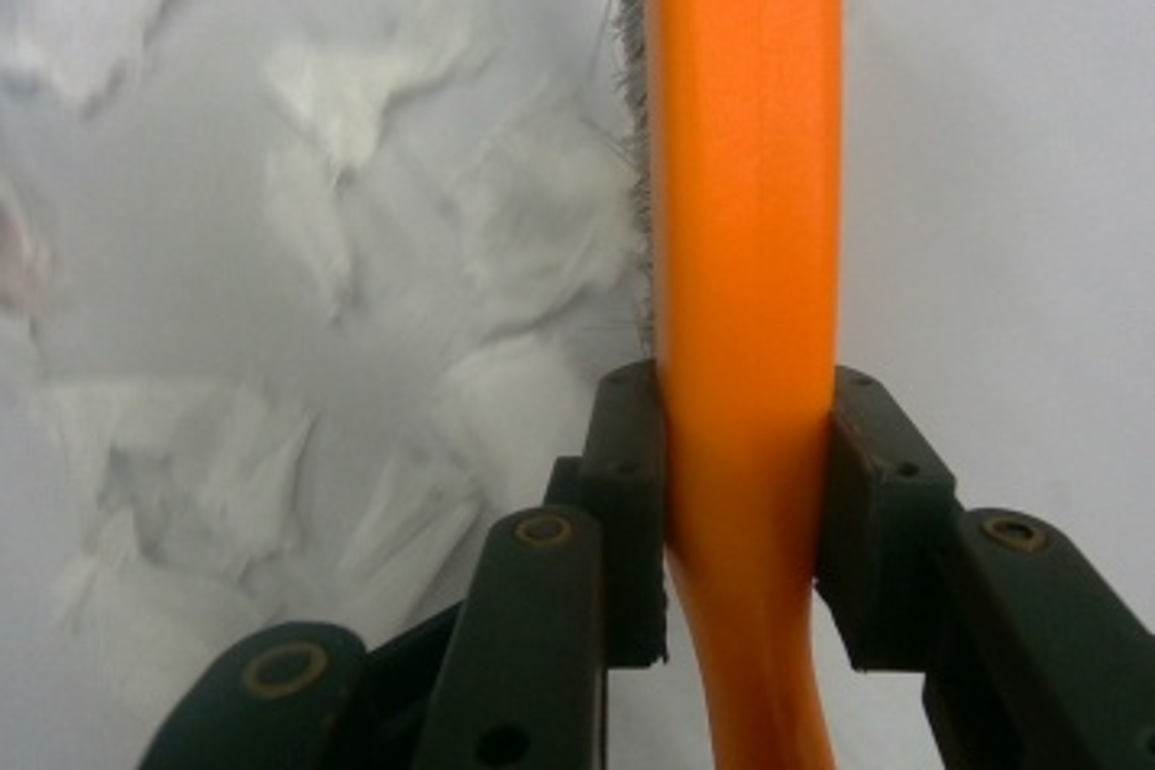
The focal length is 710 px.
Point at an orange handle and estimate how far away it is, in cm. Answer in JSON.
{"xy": [742, 46], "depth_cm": 7.9}
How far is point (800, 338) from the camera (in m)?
0.086
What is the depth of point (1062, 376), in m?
0.189
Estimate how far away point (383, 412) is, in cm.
17.3
